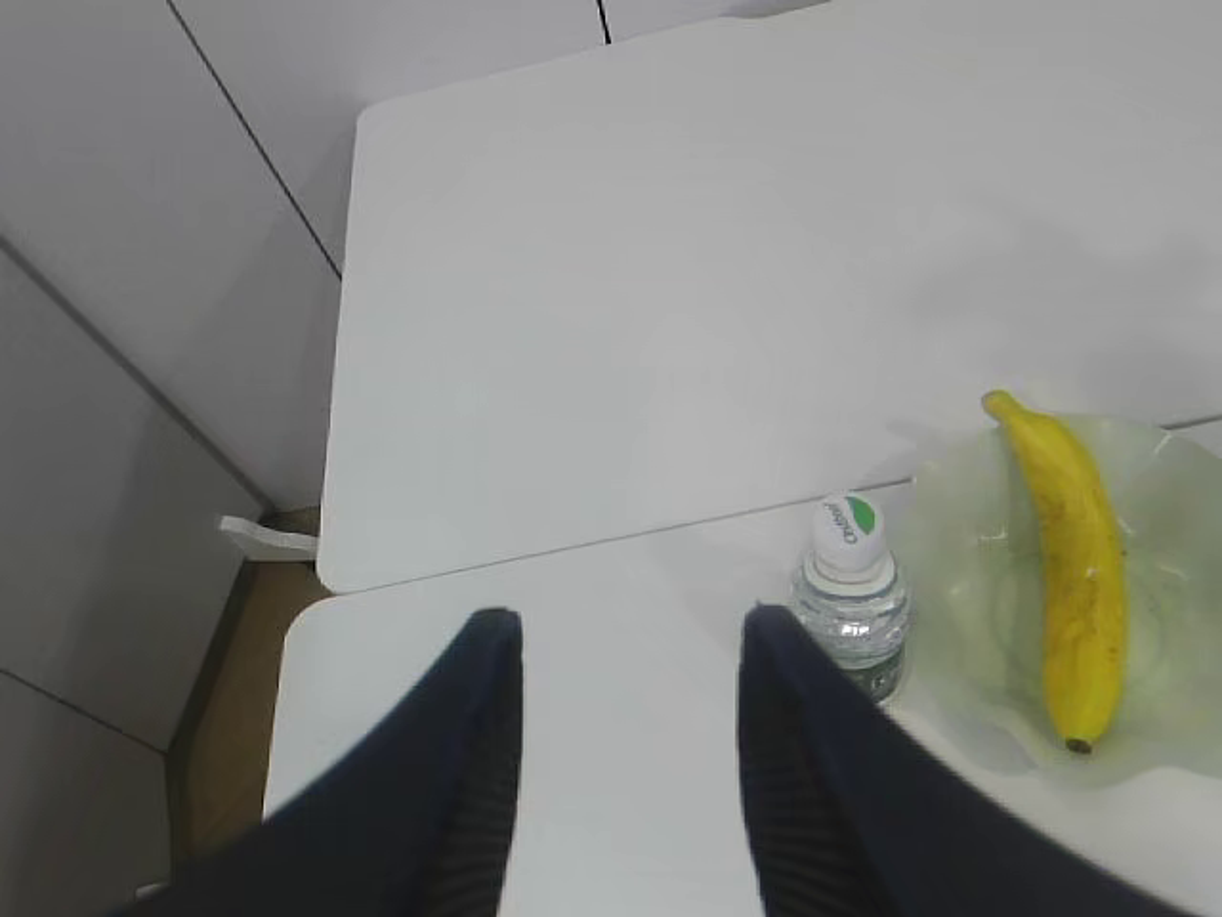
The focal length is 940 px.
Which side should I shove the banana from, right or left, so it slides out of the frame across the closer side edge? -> Left
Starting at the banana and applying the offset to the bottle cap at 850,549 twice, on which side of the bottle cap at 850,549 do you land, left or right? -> Left
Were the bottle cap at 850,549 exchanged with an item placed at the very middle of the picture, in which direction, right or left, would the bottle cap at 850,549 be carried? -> Left
